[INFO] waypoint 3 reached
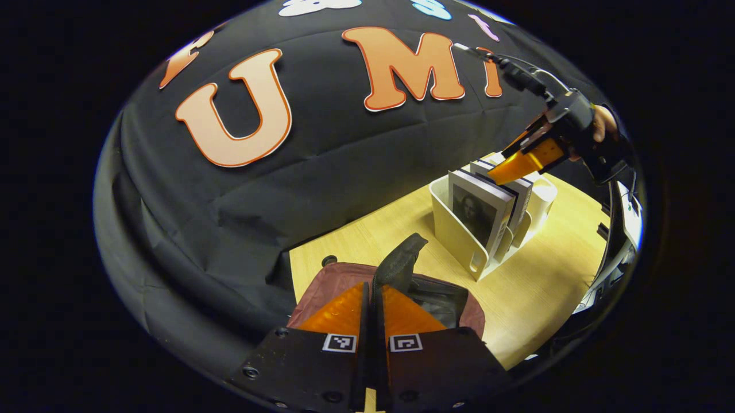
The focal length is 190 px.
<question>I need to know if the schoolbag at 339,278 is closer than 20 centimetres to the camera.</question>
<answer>no</answer>
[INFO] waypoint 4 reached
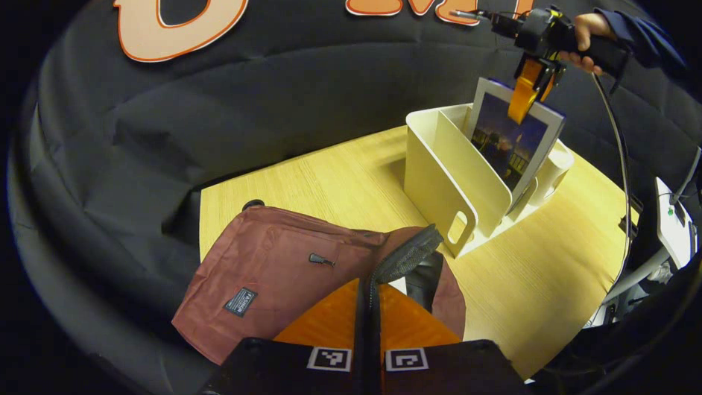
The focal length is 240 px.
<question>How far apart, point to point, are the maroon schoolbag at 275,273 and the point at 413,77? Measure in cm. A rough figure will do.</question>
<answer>58 centimetres</answer>
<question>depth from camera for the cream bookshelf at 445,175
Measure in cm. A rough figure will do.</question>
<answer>34 centimetres</answer>
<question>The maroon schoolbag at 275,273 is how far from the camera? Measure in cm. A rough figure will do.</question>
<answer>31 centimetres</answer>
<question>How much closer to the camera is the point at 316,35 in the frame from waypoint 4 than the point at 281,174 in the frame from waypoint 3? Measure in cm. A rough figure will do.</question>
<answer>10 centimetres</answer>
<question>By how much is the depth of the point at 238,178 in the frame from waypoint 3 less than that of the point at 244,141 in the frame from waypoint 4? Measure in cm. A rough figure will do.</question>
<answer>11 centimetres</answer>
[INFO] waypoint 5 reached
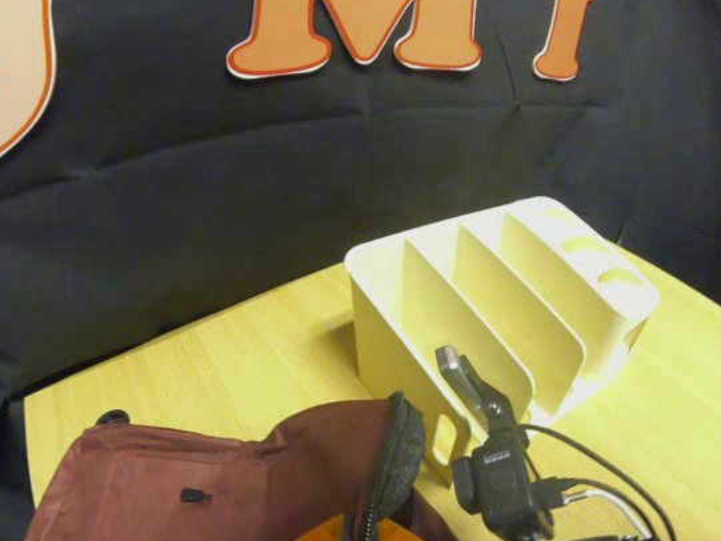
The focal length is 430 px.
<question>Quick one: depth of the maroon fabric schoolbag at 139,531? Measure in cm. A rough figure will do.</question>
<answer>27 centimetres</answer>
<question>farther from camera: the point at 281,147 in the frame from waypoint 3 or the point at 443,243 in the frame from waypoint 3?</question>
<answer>the point at 443,243 in the frame from waypoint 3</answer>
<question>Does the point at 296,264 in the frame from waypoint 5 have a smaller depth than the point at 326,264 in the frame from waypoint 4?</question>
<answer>no</answer>
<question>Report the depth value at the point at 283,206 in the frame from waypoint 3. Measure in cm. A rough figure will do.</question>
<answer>51 centimetres</answer>
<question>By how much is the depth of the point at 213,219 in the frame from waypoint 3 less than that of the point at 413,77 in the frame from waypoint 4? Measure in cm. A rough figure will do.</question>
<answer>10 centimetres</answer>
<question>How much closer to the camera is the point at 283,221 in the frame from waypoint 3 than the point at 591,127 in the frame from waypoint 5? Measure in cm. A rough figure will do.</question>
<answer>34 centimetres</answer>
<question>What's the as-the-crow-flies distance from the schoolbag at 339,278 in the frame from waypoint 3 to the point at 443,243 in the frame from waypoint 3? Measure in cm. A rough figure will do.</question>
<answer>31 centimetres</answer>
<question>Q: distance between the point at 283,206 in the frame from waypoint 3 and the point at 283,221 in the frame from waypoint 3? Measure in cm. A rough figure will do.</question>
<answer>7 centimetres</answer>
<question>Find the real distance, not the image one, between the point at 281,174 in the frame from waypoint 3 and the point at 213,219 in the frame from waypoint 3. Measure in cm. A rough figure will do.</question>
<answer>29 centimetres</answer>
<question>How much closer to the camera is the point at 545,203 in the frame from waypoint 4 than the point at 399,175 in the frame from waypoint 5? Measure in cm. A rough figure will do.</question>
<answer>23 centimetres</answer>
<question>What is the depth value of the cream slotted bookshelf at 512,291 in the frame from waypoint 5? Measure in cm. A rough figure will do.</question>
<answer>48 centimetres</answer>
